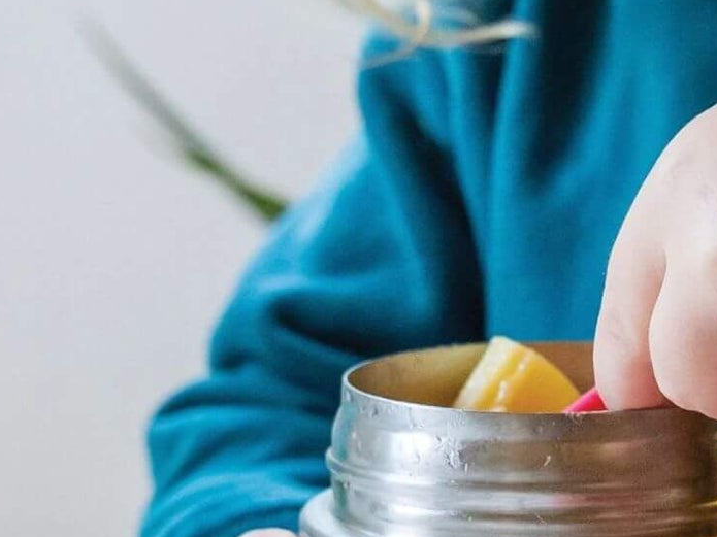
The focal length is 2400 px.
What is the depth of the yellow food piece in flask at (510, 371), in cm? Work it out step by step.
Opposite edges: (460, 389), (580, 393)
True span ≈ 2.7 cm
Span in the image = √((580 - 460)² + (393 - 389)²) = 120 px
Distance = focal length · true span / span in the image = 2400 · 2.7 / 120 = 54.0 cm
